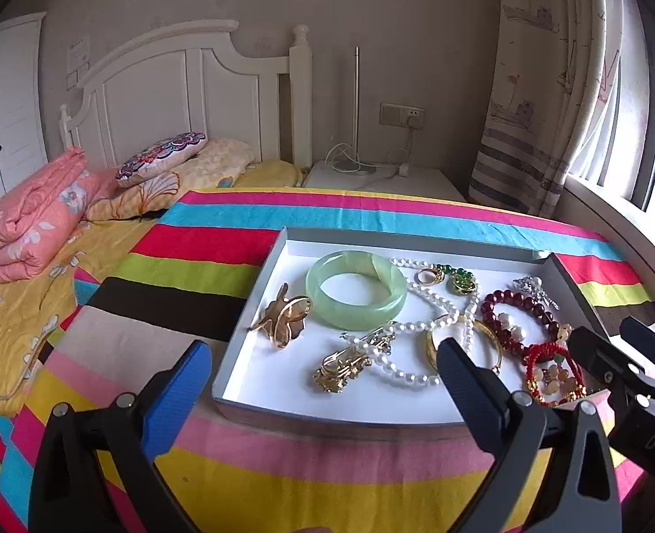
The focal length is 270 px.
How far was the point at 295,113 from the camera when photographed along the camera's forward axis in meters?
0.90

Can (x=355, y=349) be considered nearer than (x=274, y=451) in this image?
No

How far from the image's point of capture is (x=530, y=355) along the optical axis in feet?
0.49

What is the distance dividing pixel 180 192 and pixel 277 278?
2.045ft

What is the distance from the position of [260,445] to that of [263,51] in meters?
1.15

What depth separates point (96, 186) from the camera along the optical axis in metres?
0.77

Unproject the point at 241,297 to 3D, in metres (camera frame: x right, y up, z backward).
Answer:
(-0.071, -0.026, -0.217)

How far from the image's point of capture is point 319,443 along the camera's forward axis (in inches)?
5.00

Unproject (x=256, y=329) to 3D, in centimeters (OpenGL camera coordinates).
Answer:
(-4.6, -4.1, -17.1)

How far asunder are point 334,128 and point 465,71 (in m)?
0.59

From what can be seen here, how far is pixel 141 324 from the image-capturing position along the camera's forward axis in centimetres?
18.7

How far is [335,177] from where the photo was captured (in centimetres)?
86.7

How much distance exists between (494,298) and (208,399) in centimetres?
22.9

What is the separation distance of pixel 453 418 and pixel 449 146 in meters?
1.08

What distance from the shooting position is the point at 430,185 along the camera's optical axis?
84.0cm

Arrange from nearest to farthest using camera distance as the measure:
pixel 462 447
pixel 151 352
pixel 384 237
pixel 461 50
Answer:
1. pixel 462 447
2. pixel 151 352
3. pixel 384 237
4. pixel 461 50

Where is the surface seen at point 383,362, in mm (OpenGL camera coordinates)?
(34, -58, -155)

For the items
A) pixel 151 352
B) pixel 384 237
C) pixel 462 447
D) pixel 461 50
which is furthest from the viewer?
pixel 461 50

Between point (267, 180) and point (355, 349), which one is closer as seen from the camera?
point (355, 349)

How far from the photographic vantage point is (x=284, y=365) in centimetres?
16.4

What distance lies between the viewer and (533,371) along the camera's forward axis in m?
0.14

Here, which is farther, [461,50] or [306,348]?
[461,50]

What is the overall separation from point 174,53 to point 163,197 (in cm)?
70.4
